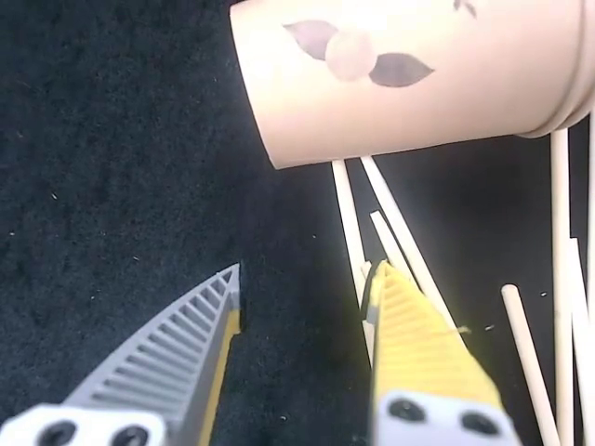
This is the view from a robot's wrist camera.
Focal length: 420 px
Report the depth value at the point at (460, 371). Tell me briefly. Looks like 3.4 inches.
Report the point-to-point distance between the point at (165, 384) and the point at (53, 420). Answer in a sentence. It comes to 0.8 inches.
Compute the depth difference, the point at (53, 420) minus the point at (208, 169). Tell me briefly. Around -3.8 inches, I think.
